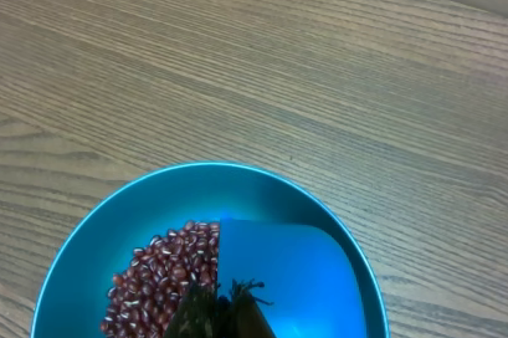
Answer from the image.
Operator: In which direction and by how much should the end effector translate sideways to align with the blue bowl at 200,191 in centimeters? Format: JSON Use signs: + is right.
Robot: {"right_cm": -1.7}
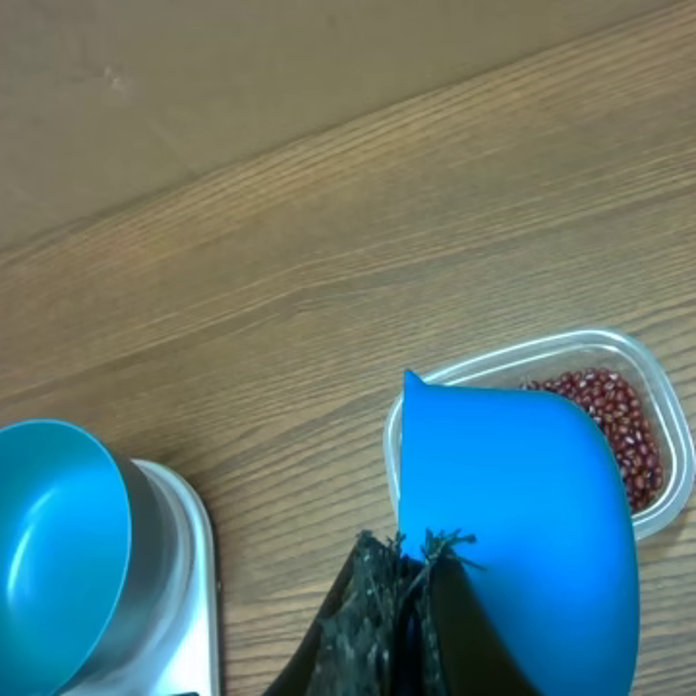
Operator: In which direction and by how much should the end effector translate sideways to align with the blue bowl at 31,561 in centimeters? Format: JSON Positive means right.
Robot: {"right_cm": -26.9}
